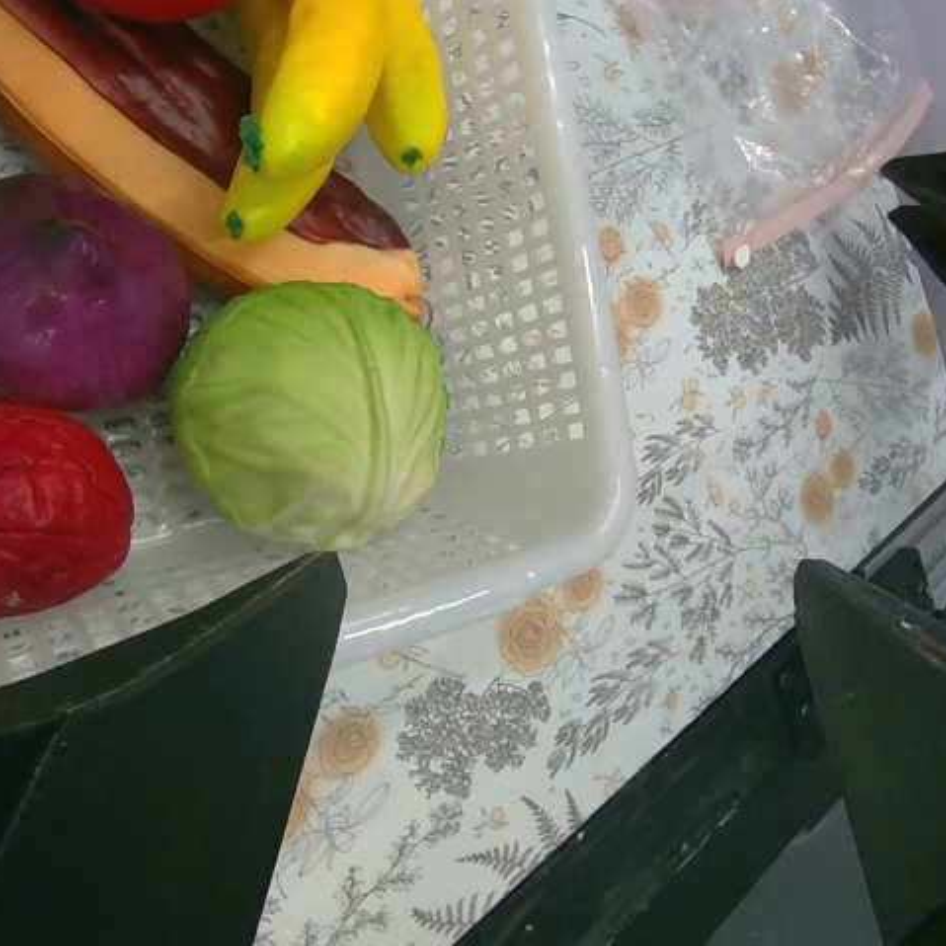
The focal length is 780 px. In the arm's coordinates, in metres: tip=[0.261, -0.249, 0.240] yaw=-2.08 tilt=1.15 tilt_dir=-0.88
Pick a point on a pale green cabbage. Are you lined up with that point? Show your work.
Pale green cabbage: pixel (309, 397)
Going straight down, the gripper lands at: (239, 580)
Offset right in the picture ≈ -0.007 m (as if seen from straight overhead; perspective puts the point's pixel right of the landing spot)
Offset up in the picture ≈ 0.058 m
Picture right, in the arm's axes = (cos(yaw), sin(yaw)) = (cos(-2.08), sin(-2.08)) = (-0.487, -0.873)
Picture up, in the arm's axes = (-sin(yaw), cos(yaw)) = (0.873, -0.487)
Move = offset right × picture right + offset up × picture up = -0.007 × (-0.487, -0.873) + 0.058 × (0.873, -0.487) = (0.054, -0.022) m
Goal = tip + move = (0.261, -0.249) + (0.054, -0.022) = (0.315, -0.271) m
Length of the move = √(0.054² + (-0.022)²) = 0.058 m
Lined up (within 0.02 m)? 0.058 ≥ 0.02, so no
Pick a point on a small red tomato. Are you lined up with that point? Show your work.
Small red tomato: pixel (42, 486)
Going straight down, the gripper lands at: (239, 580)
Offset right in the picture ≈ -0.076 m
Offset up in the picture ≈ 0.025 m
Picture right, in the arm's axes = (cos(yaw), sin(yaw)) = (cos(-2.08), sin(-2.08)) = (-0.487, -0.873)
Picture up, in the arm's axes = (-sin(yaw), cos(yaw)) = (0.873, -0.487)
Move = offset right × picture right + offset up × picture up = -0.076 × (-0.487, -0.873) + 0.025 × (0.873, -0.487) = (0.059, 0.054) m
Goal = tip + move = (0.261, -0.249) + (0.059, 0.054) = (0.320, -0.195) m
Length of the move = √(0.059² + 0.054²) = 0.080 m
Lined up (within 0.02 m)? 0.080 ≥ 0.02, so no
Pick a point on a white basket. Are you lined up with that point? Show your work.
White basket: pixel (534, 496)
Going straight down, the gripper lands at: (239, 580)
Offset right in the picture ≈ 0.095 m
Offset up in the picture ≈ 0.036 m
Picture right, in the arm's axes = (cos(yaw), sin(yaw)) = (cos(-2.08), sin(-2.08)) = (-0.487, -0.873)
Picture up, in the arm's axes = (-sin(yaw), cos(yaw)) = (0.873, -0.487)
Move = offset right × picture right + offset up × picture up = 0.095 × (-0.487, -0.873) + 0.036 × (0.873, -0.487) = (-0.015, -0.100) m
Goal = tip + move = (0.261, -0.249) + (-0.015, -0.100) = (0.246, -0.349) m
Length of the move = √((-0.015)² + (-0.100)²) = 0.101 m
Lined up (within 0.02 m)? 0.101 ≥ 0.02, so no
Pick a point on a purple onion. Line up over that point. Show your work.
Purple onion: pixel (72, 289)
Going straight down, the gripper lands at: (239, 580)
Offset right in the picture ≈ -0.073 m
Offset up in the picture ≈ 0.085 m
Picture right, in the arm's axes = (cos(yaw), sin(yaw)) = (cos(-2.08), sin(-2.08)) = (-0.487, -0.873)
Picture up, in the arm's axes = (-sin(yaw), cos(yaw)) = (0.873, -0.487)
Move = offset right × picture right + offset up × picture up = -0.073 × (-0.487, -0.873) + 0.085 × (0.873, -0.487) = (0.110, 0.022) m
Goal = tip + move = (0.261, -0.249) + (0.110, 0.022) = (0.371, -0.227) m
Length of the move = √(0.110² + 0.022²) = 0.112 m
Lined up to begin with (within 0.02 m)? 0.112 ≥ 0.02, so no
